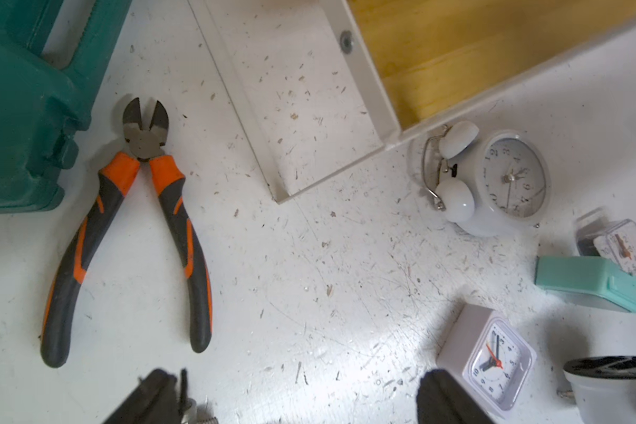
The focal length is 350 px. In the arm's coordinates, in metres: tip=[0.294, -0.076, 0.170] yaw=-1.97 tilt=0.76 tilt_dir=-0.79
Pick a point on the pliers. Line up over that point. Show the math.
Pliers: pixel (145, 141)
Where the gripper would land: (220, 318)
Offset right in the picture ≈ -0.055 m
Offset up in the picture ≈ 0.106 m
Picture right, in the arm's axes = (cos(yaw), sin(yaw)) = (cos(-1.97), sin(-1.97)) = (-0.389, -0.921)
Picture up, in the arm's axes = (-sin(yaw), cos(yaw)) = (0.921, -0.389)
Move = offset right * picture right + offset up * picture up = -0.055 * (-0.389, -0.921) + 0.106 * (0.921, -0.389) = (0.119, 0.009) m
Goal = tip + move = (0.294, -0.076) + (0.119, 0.009) = (0.413, -0.067) m
Length of the move = sqrt(0.119^2 + 0.009^2) = 0.119 m
Already lined up (within 0.02 m)? 0.119 >= 0.02, so no
